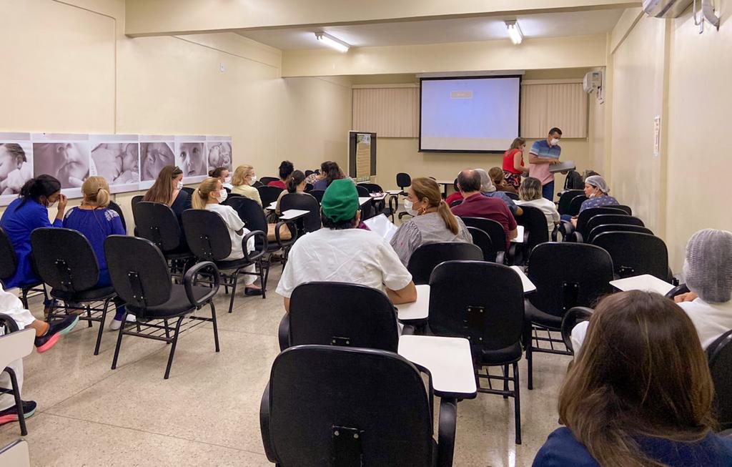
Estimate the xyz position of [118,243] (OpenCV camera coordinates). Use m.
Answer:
(-1.46, 0.06, 3.24)

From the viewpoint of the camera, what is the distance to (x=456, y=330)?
2.62m

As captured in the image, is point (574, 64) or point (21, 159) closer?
point (21, 159)

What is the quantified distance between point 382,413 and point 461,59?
8.96 metres

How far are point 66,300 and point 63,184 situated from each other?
8.08 feet

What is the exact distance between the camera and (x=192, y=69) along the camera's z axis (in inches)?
299

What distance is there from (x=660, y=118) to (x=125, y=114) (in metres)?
5.68

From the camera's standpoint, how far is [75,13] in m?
5.64

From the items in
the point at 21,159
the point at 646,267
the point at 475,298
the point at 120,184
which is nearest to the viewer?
the point at 475,298

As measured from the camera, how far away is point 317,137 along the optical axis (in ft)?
38.9

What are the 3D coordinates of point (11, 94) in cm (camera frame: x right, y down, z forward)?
(-321, -126, 499)

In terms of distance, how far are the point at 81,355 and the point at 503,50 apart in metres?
8.04

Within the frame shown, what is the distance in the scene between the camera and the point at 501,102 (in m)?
12.0

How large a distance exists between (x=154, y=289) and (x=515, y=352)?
2092 mm

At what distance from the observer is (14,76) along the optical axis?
5012mm

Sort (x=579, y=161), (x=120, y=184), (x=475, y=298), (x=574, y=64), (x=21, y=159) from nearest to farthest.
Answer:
1. (x=475, y=298)
2. (x=21, y=159)
3. (x=120, y=184)
4. (x=574, y=64)
5. (x=579, y=161)

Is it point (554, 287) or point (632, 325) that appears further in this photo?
point (554, 287)

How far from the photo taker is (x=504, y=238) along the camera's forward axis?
14.0 feet

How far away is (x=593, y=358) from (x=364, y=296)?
41.0 inches

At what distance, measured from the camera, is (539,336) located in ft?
13.8

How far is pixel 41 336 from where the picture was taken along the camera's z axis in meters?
2.91

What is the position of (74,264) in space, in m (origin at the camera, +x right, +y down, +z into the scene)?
(-1.84, 0.19, 3.47)

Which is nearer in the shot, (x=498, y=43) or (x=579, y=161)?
(x=498, y=43)
